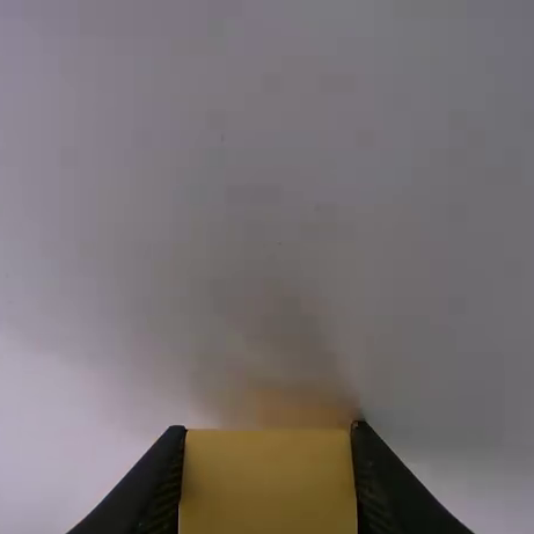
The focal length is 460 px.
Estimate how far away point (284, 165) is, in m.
0.063
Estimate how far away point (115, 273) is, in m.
0.086
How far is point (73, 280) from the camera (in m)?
0.091
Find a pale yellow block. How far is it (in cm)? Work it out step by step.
Position in the image: (267, 492)
Edges: (183, 492), (353, 492)
Span in pixels = 353 − 183 = 170 px
Actual span ≈ 3.0 cm
Distance from the camera = focal length × actual span / span in pixels = 460 × 3.0 / 170 = 8.1 cm
